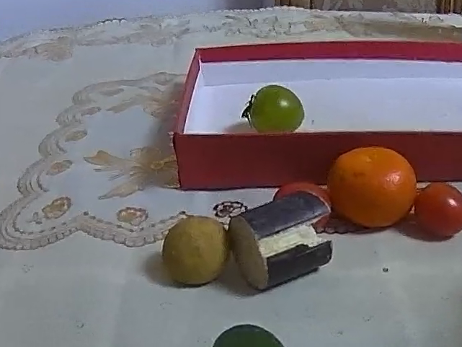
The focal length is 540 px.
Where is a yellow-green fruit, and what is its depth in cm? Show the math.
Position in the image: (194, 252)
Opposite edges: (194, 216), (194, 285)
Apparent size = 285 - 216 = 69 px
True size ≈ 2.9 cm
Distance = focal length * true size / apparent size = 540 * 2.9 / 69 = 22.7 cm
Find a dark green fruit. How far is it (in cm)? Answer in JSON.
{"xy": [274, 109], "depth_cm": 33.3}
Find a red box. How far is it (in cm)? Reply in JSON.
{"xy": [430, 102], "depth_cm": 39.9}
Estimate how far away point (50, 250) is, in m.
0.256
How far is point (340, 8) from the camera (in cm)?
98.0
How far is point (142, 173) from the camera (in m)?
0.319
